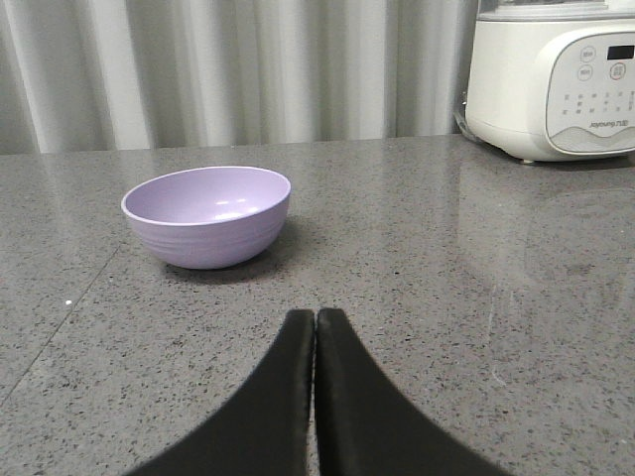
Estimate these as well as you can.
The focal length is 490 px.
Q: Identify the one closer to the camera: point column 465, row 17 or the white kitchen appliance at column 554, row 80.
[A] point column 465, row 17 [B] the white kitchen appliance at column 554, row 80
A: [B] the white kitchen appliance at column 554, row 80
Q: Identify the one closer to the camera: point column 443, row 383 or point column 438, row 297.
[A] point column 438, row 297 [B] point column 443, row 383
A: [B] point column 443, row 383
Q: Identify the one closer to the camera: point column 30, row 69 or point column 58, row 198.
[A] point column 58, row 198 [B] point column 30, row 69
A: [A] point column 58, row 198
